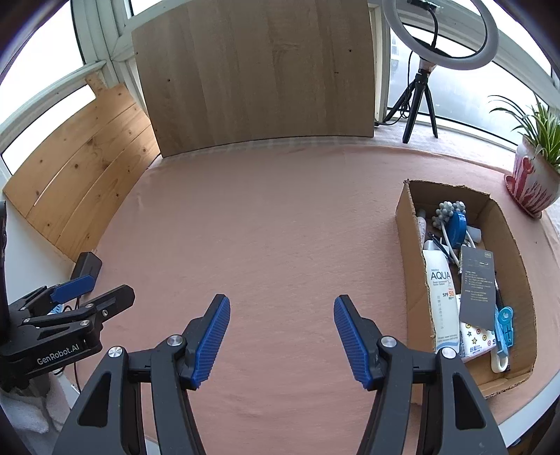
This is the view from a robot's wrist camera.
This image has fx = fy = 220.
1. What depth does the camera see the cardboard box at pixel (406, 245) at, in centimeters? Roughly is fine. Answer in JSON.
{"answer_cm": 23}
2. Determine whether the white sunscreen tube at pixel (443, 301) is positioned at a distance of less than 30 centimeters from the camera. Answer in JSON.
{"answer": true}
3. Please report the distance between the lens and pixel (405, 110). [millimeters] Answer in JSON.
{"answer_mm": 381}
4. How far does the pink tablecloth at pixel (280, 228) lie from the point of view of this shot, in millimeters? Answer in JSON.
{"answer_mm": 298}
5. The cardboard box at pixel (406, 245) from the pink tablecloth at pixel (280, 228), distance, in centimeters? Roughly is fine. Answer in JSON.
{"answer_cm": 17}
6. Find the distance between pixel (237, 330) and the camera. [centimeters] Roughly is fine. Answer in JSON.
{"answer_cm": 22}
